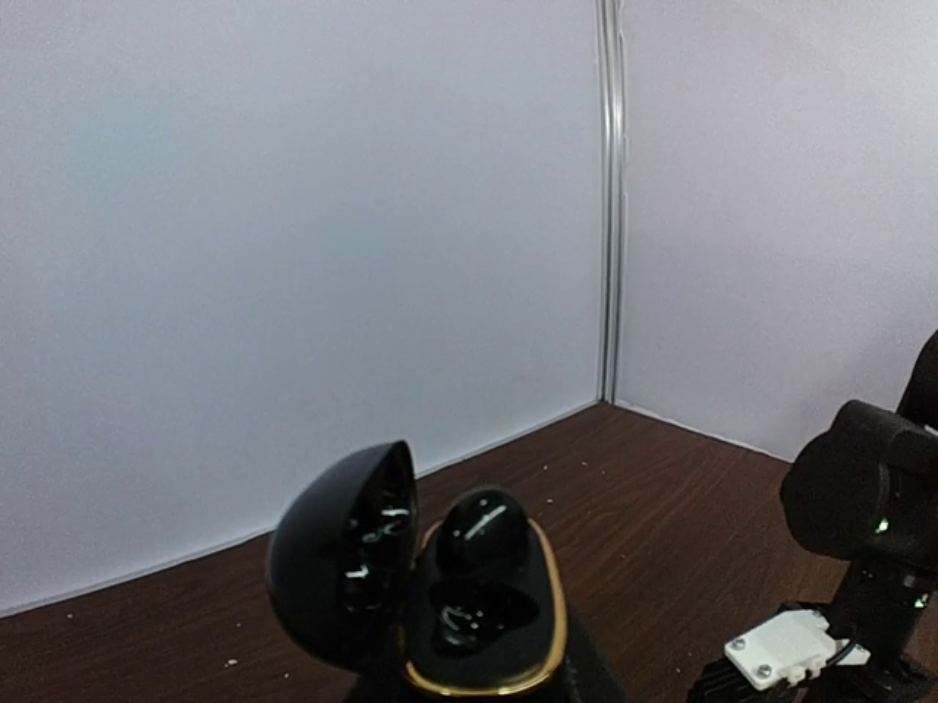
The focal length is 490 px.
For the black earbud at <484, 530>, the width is 1.5 centimeters.
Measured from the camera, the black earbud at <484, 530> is 7.7 centimeters away.
